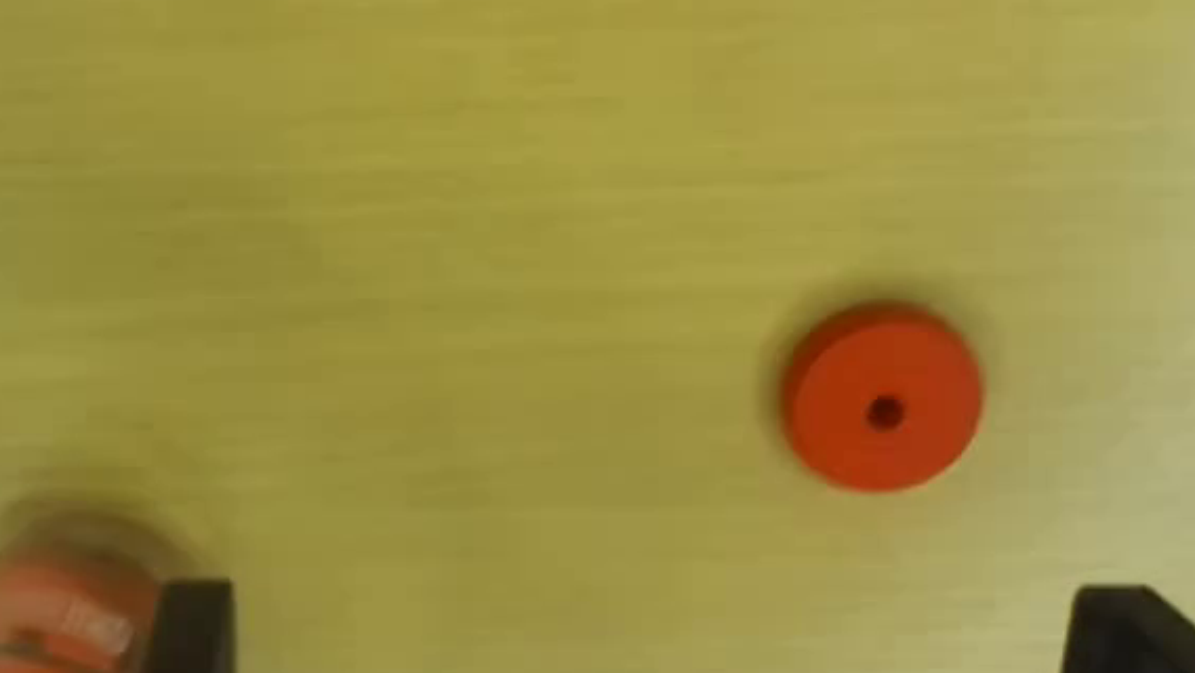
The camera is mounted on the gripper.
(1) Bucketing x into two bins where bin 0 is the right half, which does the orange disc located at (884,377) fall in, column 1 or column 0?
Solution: column 0
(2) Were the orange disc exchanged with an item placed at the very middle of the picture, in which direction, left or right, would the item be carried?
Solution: right
